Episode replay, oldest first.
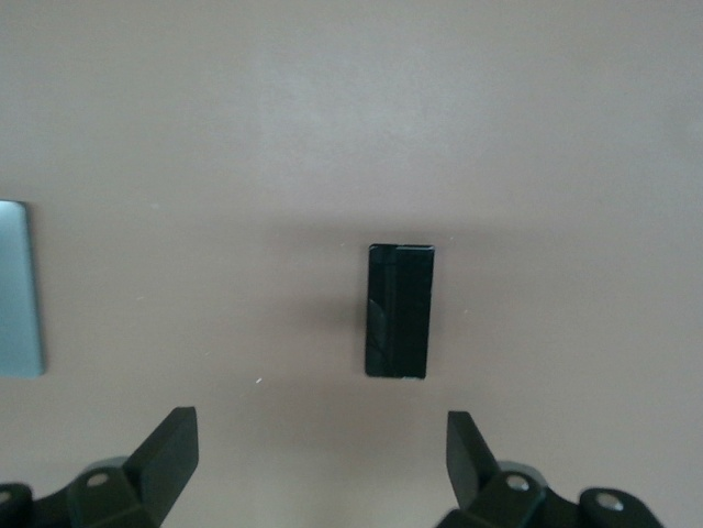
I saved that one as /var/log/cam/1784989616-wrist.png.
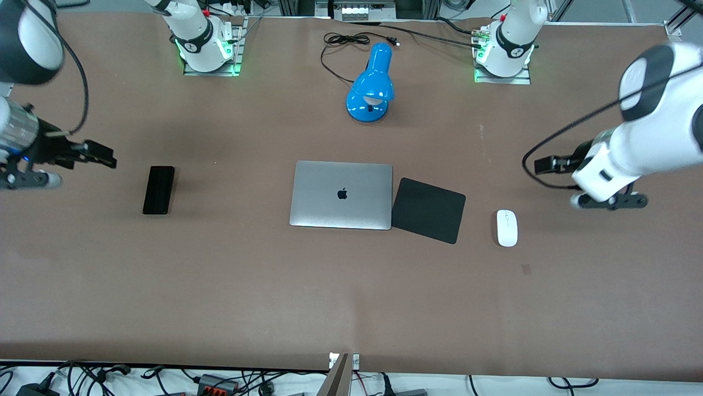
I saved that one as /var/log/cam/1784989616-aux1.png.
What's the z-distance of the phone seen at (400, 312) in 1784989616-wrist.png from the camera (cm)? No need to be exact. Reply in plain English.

Its depth is about 48 centimetres.

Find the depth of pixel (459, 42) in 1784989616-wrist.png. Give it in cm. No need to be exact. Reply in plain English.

Its depth is about 42 centimetres.

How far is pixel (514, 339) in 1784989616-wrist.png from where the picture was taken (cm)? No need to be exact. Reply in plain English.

It's roughly 49 centimetres from the lens.

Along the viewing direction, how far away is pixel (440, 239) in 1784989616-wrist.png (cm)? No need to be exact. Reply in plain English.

47 centimetres, roughly.

